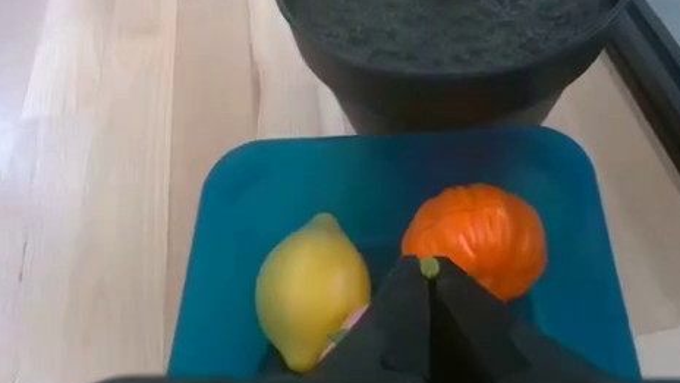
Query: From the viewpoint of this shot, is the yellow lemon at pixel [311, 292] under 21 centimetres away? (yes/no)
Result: yes
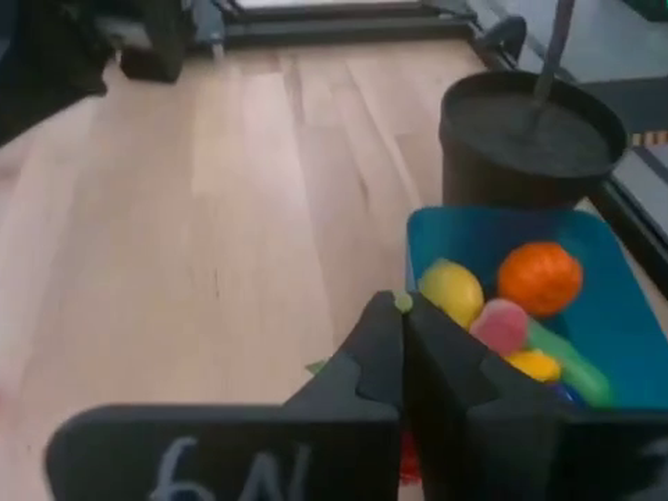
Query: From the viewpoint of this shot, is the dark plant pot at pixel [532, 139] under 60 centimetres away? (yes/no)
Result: yes
